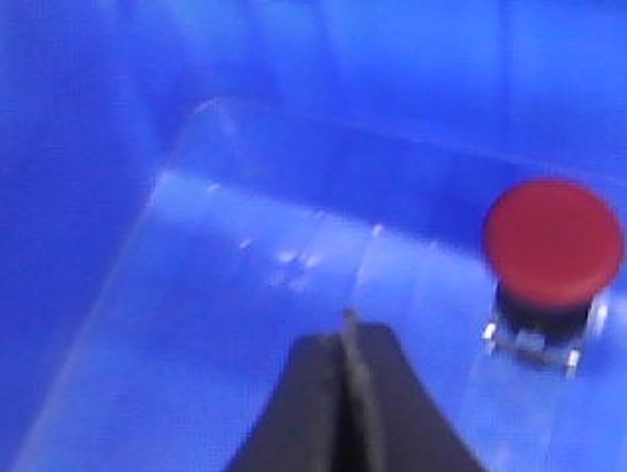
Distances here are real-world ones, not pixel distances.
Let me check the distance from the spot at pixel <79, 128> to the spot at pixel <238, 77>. Approximately 0.075 m.
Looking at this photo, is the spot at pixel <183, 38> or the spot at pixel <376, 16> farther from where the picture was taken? That would be the spot at pixel <183, 38>.
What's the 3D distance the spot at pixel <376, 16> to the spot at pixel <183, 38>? Close to 0.085 m.
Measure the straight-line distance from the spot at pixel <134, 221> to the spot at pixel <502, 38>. Somewhere around 0.161 m.
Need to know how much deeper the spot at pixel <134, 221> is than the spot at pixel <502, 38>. 0.079 m farther.
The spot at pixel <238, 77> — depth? 0.379 m or so.
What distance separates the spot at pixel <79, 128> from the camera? Depth: 0.329 m.
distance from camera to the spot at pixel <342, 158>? The spot at pixel <342, 158> sits about 0.377 m away.
